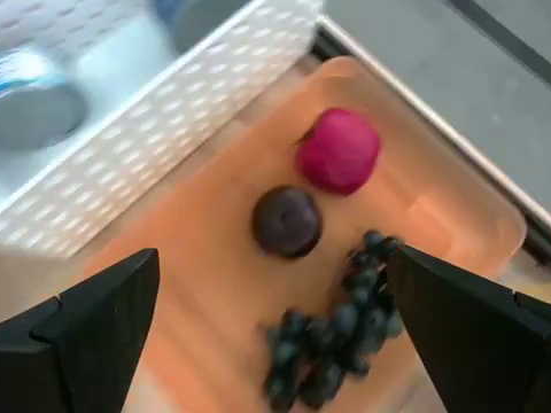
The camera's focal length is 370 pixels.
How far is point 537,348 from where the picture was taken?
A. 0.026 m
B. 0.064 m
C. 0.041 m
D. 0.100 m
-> B. 0.064 m
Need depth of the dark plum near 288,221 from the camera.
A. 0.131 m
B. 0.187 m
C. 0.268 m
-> C. 0.268 m
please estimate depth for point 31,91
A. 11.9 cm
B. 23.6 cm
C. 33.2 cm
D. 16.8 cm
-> B. 23.6 cm
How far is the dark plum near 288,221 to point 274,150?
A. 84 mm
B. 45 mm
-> A. 84 mm
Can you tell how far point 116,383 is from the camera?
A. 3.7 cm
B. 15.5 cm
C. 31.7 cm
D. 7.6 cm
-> D. 7.6 cm
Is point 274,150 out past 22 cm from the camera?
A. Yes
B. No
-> A. Yes
